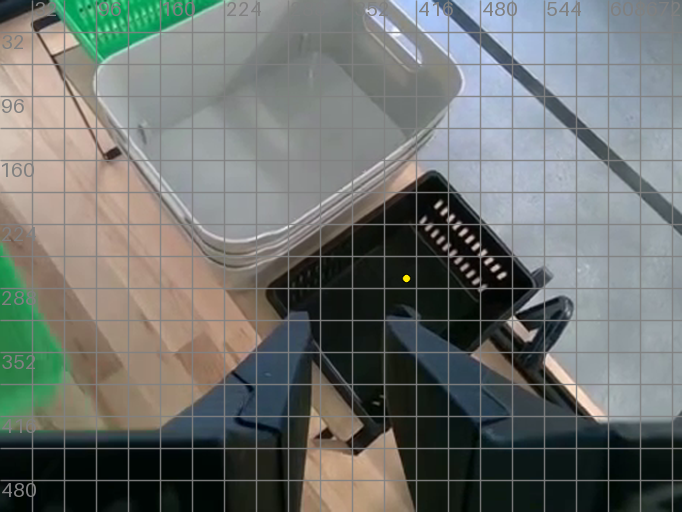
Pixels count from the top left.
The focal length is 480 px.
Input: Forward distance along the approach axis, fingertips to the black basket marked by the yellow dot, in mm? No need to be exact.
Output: 241mm
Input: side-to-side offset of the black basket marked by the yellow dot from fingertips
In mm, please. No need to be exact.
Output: 68mm right
